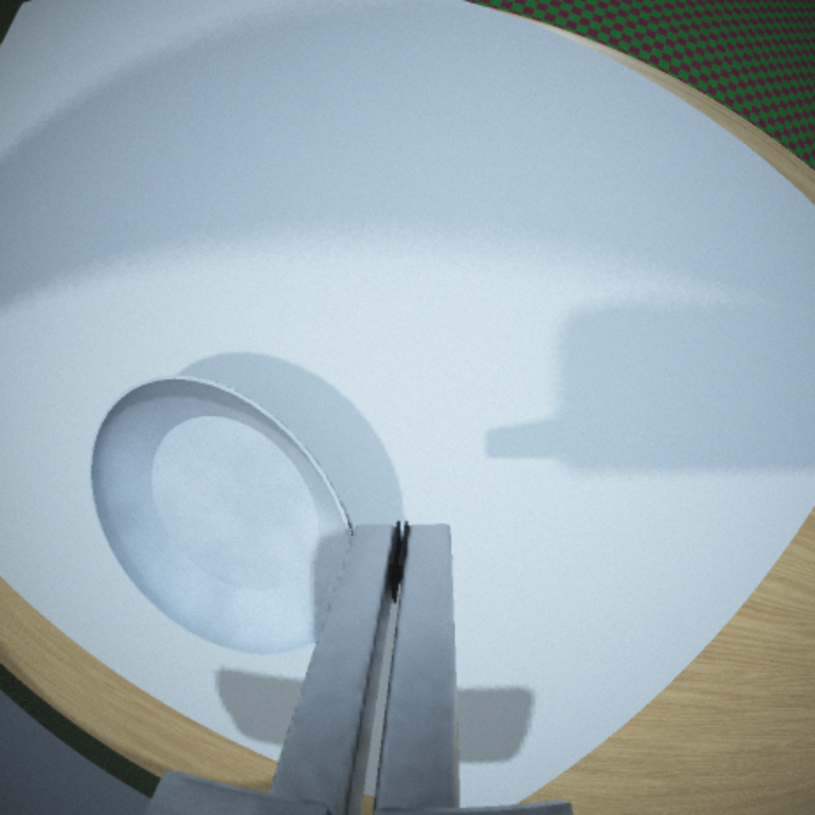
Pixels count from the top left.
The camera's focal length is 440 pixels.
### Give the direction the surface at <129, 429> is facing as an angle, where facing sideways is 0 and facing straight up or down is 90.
44 deg.

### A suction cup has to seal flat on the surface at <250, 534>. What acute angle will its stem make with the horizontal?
90 deg.

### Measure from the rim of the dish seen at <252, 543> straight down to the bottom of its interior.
2.1cm.

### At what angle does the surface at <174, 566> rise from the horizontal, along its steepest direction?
40 deg.

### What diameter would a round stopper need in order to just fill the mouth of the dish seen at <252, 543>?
11.8cm.

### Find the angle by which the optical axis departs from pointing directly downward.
17 deg.

